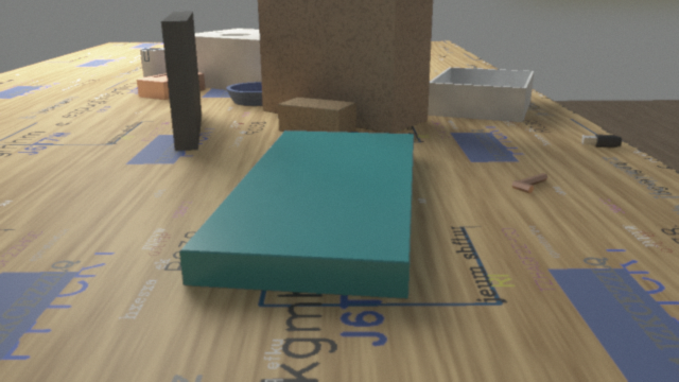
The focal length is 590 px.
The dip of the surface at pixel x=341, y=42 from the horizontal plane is 90 degrees.
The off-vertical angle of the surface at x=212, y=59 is 0 degrees.
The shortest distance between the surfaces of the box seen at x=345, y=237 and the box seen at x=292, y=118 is 56 mm.
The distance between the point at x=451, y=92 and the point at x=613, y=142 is 192 mm.
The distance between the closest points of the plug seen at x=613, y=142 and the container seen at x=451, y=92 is 99 mm.
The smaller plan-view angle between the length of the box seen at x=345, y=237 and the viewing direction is 7 degrees.
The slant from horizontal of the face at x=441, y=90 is 90 degrees.
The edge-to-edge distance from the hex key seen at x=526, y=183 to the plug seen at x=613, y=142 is 118 mm.
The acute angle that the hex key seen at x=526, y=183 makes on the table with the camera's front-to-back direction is 54 degrees.
